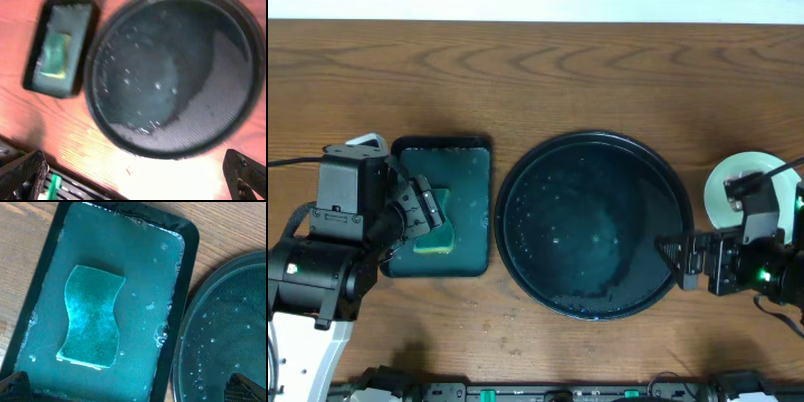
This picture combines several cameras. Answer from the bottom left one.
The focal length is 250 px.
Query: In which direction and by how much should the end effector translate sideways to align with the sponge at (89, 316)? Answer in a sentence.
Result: In the left-right direction, the sponge at (89, 316) is displaced from the claw by 1.8 in left.
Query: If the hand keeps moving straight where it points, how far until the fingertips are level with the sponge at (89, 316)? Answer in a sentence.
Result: Ignoring sideways offset, the sponge at (89, 316) is ahead of the fingertips along the tool axis by 7.5 in.
